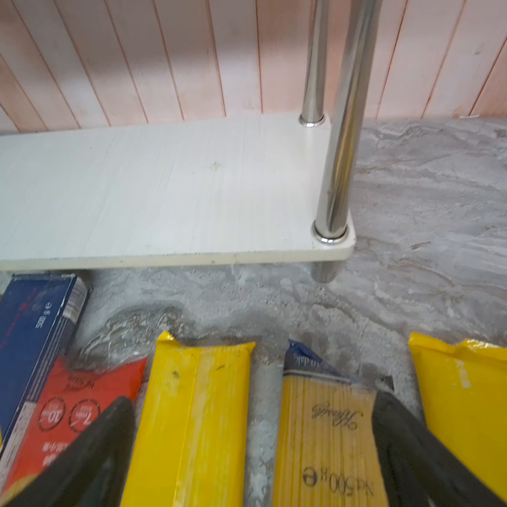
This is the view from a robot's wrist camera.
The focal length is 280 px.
Q: wrist cam: the gold-and-blue bag at (324,430) above or below the jaws' center line, how far
Roughly is fine.
A: 11 centimetres down.
Q: Tell me the sideways distance I'd have to cover to line up with the gold-and-blue bag at (324,430). Roughly is fine.
A: 6 centimetres right.
Q: the plain yellow bag at (197,417) relative to the jaws, all three axes please
Roughly is fine.
A: 4 centimetres left, 11 centimetres down and 7 centimetres forward.
Q: depth from camera for the gold-and-blue bag at (324,430)
Roughly is fine.
A: 20 centimetres.
